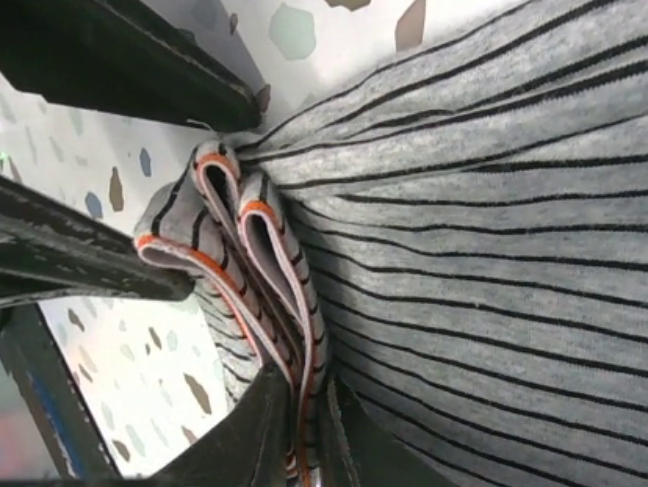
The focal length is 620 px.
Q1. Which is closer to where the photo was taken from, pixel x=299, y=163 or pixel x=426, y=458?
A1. pixel x=426, y=458

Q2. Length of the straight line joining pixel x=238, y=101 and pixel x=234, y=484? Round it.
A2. around 0.10m

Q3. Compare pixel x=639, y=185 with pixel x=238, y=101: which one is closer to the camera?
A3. pixel x=639, y=185

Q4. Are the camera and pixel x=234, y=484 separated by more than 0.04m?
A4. yes

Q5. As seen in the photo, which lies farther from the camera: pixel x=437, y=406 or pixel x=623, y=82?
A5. pixel x=437, y=406

